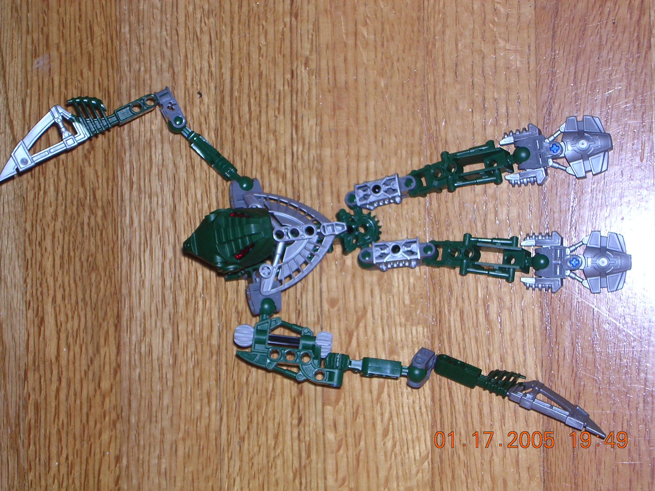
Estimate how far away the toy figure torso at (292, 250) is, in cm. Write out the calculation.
Edges: (254, 178), (254, 314)
Real size: about 7.0 cm
Size in pixels = 314 - 178 = 136 px
Focal length: about 1360 px
Distance = focal length * real size / size in pixels = 1360 * 7.0 / 136 = 70.0 cm
